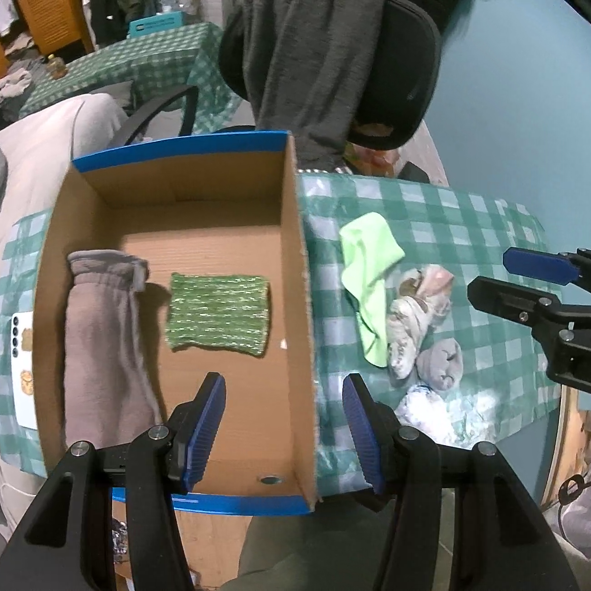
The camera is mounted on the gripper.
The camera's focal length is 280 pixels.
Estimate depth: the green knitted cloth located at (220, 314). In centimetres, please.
Maybe 27 centimetres.
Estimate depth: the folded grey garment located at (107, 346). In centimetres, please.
Maybe 21 centimetres.
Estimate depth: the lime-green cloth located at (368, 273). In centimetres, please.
Maybe 28 centimetres.
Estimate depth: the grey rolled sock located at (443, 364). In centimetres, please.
Maybe 25 centimetres.
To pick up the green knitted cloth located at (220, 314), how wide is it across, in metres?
My estimate is 0.08 metres.
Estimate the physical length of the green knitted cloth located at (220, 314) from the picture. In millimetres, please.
I'd put the green knitted cloth located at (220, 314) at 108 millimetres.
